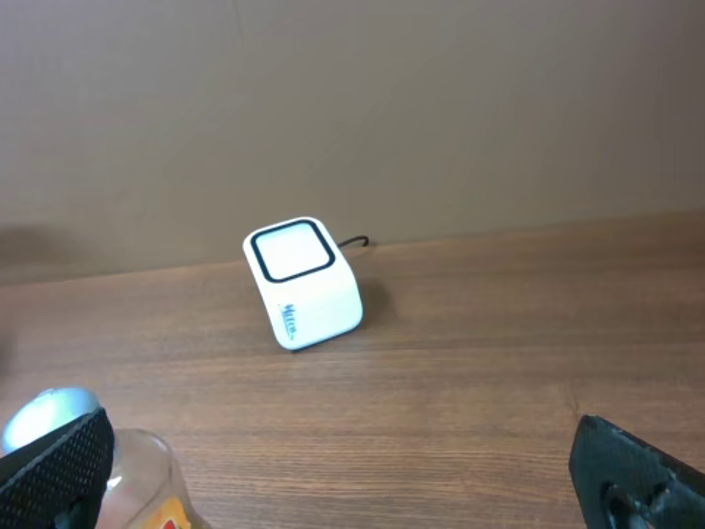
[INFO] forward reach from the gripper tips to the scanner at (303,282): 0.328 m
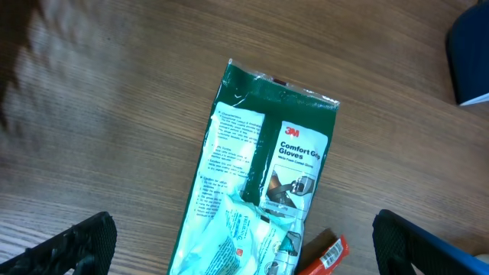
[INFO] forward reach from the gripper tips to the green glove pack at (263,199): 0.130 m
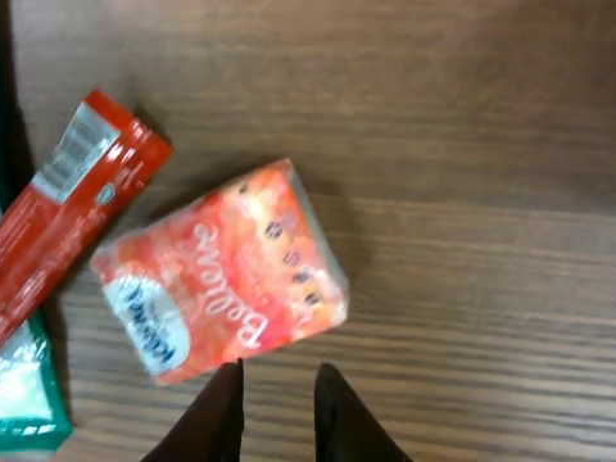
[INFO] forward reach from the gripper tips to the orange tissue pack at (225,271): 0.037 m
